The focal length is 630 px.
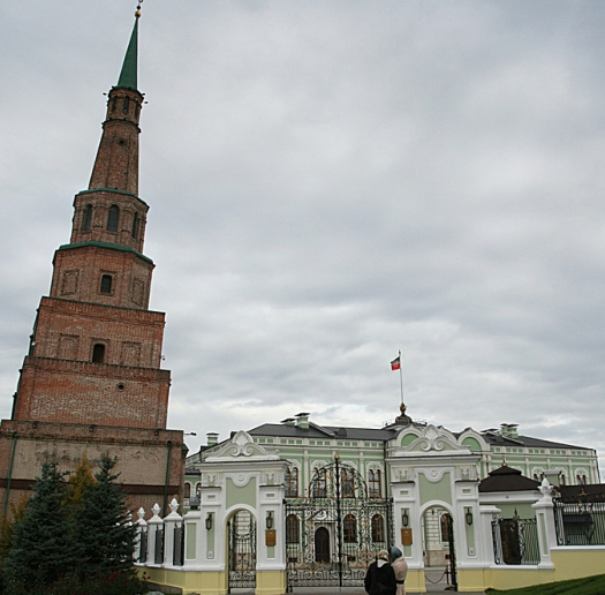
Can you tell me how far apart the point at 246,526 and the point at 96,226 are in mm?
19149

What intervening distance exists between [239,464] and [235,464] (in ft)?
0.37

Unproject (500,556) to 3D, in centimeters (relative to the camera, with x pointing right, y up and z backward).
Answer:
(579, -756, -1814)

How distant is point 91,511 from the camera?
2144 centimetres

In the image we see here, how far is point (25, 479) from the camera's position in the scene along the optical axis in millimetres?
29692

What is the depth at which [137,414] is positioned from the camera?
33.5 metres

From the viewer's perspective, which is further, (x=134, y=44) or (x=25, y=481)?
(x=134, y=44)

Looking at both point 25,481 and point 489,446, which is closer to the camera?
point 25,481

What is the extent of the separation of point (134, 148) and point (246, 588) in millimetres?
29285

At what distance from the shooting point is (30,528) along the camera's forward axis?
68.4 ft

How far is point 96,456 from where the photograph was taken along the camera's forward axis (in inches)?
1240

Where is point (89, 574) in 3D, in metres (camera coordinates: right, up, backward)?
(-6.90, -8.98, -20.27)

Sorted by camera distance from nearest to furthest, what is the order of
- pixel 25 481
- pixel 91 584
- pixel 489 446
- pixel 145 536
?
pixel 91 584
pixel 145 536
pixel 25 481
pixel 489 446

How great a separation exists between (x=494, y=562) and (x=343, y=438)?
29236 millimetres

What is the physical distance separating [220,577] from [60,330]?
19.2 m

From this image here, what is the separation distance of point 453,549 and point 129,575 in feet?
34.6

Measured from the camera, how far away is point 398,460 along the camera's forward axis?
763 inches

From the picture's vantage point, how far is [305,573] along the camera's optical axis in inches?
1118

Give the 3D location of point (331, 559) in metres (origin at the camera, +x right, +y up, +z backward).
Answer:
(1.43, -13.03, -30.98)

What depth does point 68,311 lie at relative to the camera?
3441 centimetres

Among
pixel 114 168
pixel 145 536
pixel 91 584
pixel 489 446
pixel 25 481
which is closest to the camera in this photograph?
pixel 91 584

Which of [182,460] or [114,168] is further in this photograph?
[114,168]

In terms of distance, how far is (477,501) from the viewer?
736 inches
